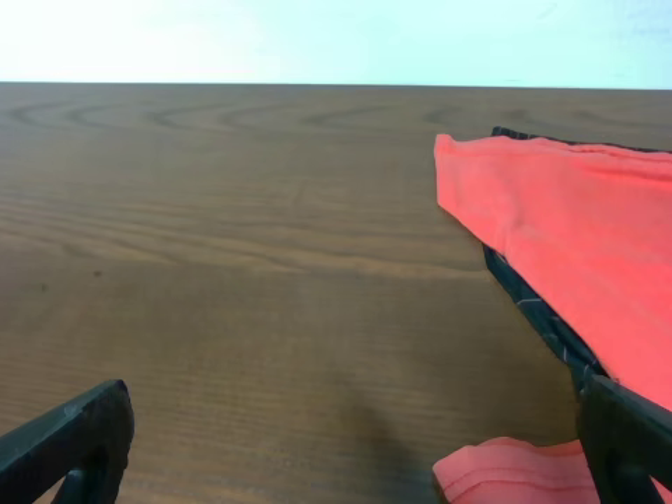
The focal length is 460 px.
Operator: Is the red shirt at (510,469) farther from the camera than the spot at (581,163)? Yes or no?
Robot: no
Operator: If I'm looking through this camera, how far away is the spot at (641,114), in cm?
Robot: 48.5
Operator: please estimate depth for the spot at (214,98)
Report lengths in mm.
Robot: 582
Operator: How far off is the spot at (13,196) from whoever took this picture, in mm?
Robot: 441
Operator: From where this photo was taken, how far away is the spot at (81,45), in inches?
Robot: 24.5
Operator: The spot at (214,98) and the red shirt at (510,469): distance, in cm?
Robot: 53.3
